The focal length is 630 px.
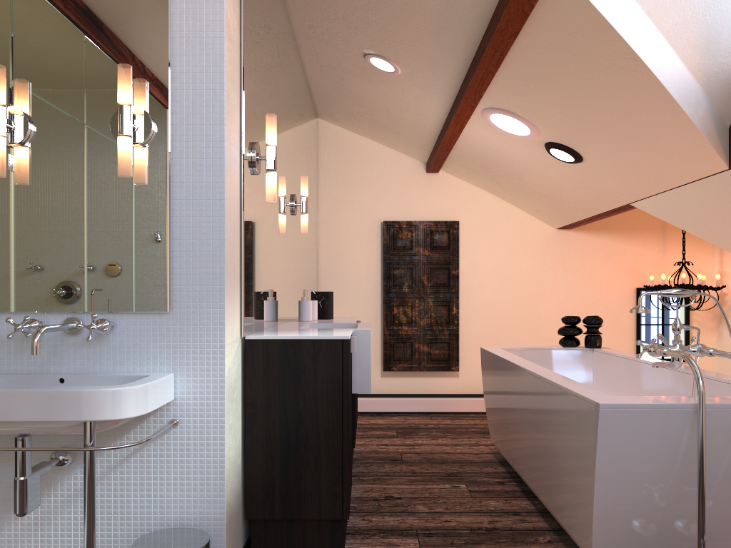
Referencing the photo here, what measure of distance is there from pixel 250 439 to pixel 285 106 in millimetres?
1872

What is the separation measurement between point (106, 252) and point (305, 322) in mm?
1450

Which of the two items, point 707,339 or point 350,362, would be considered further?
point 707,339

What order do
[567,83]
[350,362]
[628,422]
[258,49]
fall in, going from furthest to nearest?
[567,83]
[258,49]
[350,362]
[628,422]

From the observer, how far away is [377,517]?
9.30ft

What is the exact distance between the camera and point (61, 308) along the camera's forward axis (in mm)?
1945

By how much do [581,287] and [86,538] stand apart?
4.61m

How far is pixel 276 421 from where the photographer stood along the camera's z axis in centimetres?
222

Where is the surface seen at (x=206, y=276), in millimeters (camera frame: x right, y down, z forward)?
(-492, -71, 1959)

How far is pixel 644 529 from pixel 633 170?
6.62 feet

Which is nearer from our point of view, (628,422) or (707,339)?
(628,422)

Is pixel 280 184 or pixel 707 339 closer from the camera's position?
pixel 280 184

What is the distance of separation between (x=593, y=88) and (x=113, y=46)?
1971mm

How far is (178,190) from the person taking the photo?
1.96 metres

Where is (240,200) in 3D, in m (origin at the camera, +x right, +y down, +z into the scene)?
(-0.43, -0.35, 2.21)

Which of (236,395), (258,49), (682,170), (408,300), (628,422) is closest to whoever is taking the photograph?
(628,422)

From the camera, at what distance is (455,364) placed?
5.38 metres

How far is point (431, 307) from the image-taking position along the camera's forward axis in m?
5.37

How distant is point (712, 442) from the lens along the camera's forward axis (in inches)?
78.8

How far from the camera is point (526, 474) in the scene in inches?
119

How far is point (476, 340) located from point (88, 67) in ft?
13.3

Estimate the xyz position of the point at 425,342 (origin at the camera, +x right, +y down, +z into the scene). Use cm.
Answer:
(51, 37, 536)

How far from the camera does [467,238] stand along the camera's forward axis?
542 centimetres
